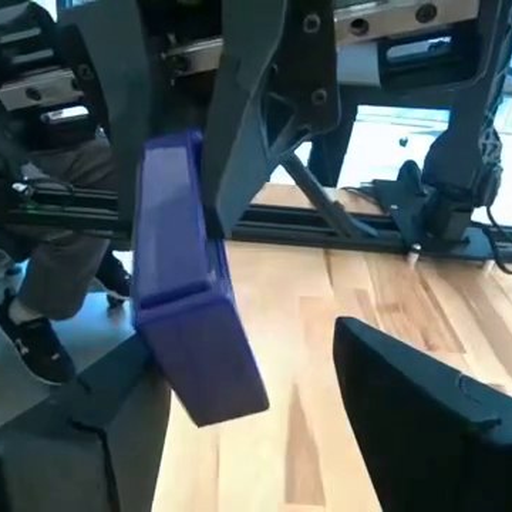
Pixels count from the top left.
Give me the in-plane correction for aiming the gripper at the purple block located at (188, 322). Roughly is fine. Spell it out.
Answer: Left by two centimetres / up by two centimetres
